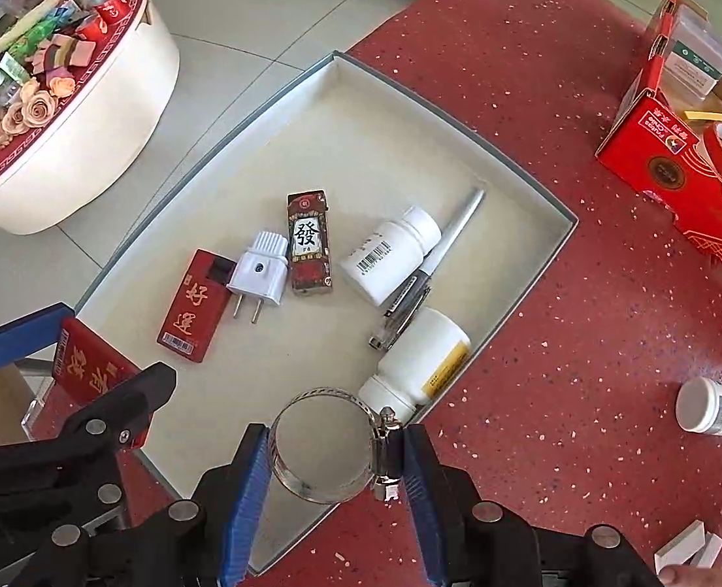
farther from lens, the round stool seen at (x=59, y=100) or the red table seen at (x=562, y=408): The round stool
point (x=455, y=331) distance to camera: 8.3 in
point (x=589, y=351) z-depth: 9.5 in
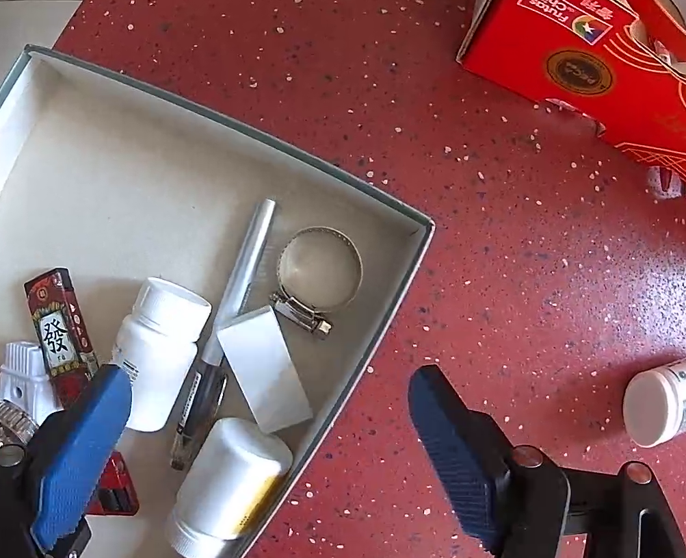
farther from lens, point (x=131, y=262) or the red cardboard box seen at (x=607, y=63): Point (x=131, y=262)
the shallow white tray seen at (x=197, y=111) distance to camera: 5.9 in
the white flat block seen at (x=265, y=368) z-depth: 6.4 in
